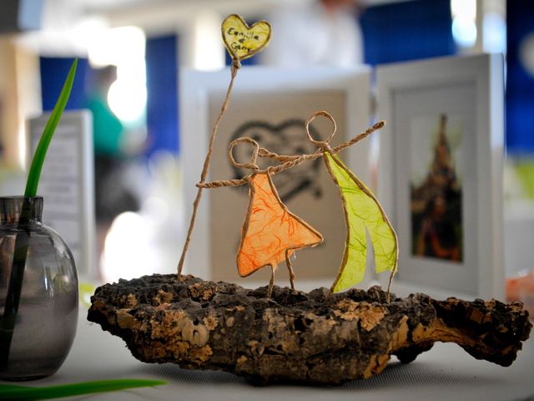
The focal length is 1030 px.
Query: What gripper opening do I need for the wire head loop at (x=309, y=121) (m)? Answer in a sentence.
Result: The true width of the wire head loop at (x=309, y=121) is 0.020 m.
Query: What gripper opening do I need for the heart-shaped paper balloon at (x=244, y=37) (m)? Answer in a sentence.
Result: The true width of the heart-shaped paper balloon at (x=244, y=37) is 0.032 m.
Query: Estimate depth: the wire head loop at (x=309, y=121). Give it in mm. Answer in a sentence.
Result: In this image, the depth of the wire head loop at (x=309, y=121) is roughly 668 mm.
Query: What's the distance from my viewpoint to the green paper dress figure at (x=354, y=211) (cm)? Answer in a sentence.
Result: Measured from the camera, the green paper dress figure at (x=354, y=211) is 66.8 cm away.
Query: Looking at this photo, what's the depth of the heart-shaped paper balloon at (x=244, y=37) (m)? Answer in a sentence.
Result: Looking through the camera, the heart-shaped paper balloon at (x=244, y=37) is about 0.709 m away.
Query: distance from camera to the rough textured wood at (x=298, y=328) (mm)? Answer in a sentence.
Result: The rough textured wood at (x=298, y=328) has a depth from the camera of 621 mm.
